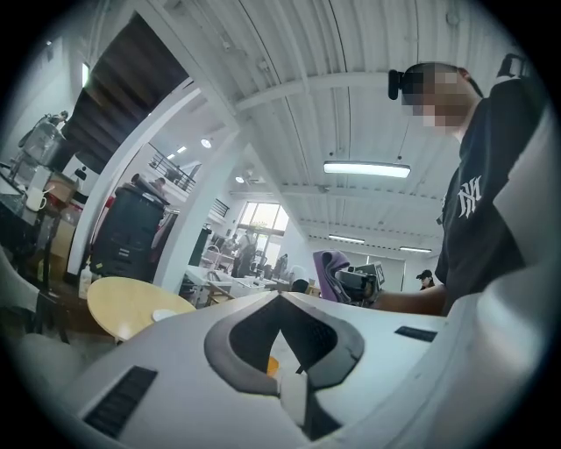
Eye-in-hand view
Is point (387, 208) or point (369, 141) the nearer one? Tell me briefly.
=> Point (369, 141).
Which has more distance from the camera: point (286, 190) or point (184, 276)? Answer in a sentence.
=> Point (286, 190) is farther.
From where this photo was taken, how far away is point (322, 151)? Tell me briefly.
=> 1.82m from the camera.
Guess how far point (294, 219) is from the lens. Answer in a sentence.
=> It's about 3.97m away.
I want to know how far point (330, 117) is from the camera. Tell me briefly.
=> 1.29m, roughly.
If you stretched a string from point (369, 141) straight to point (294, 219), how long would it be? Answer in a sentence.
=> My estimate is 2.84m.
